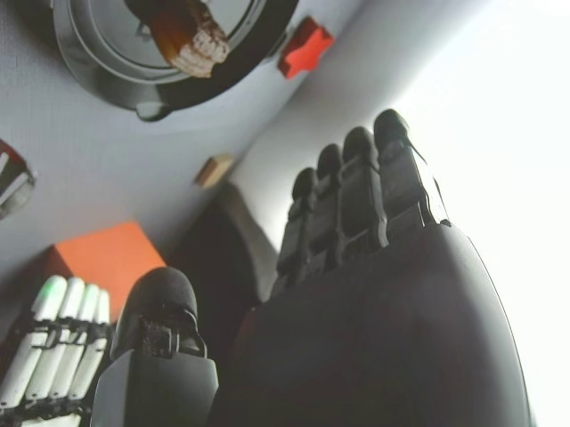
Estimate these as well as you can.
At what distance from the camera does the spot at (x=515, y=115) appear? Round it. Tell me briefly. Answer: The spot at (x=515, y=115) sits 0.27 metres from the camera.
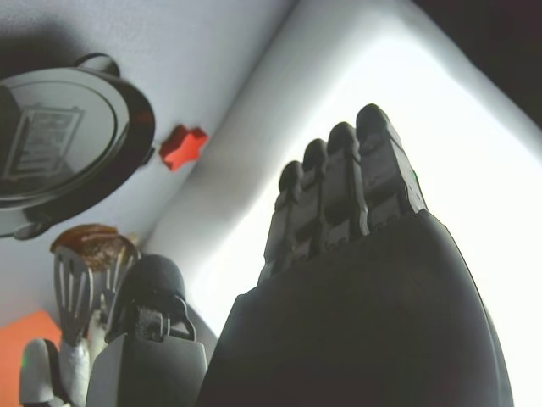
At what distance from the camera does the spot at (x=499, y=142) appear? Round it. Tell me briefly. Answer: The spot at (x=499, y=142) sits 0.27 metres from the camera.
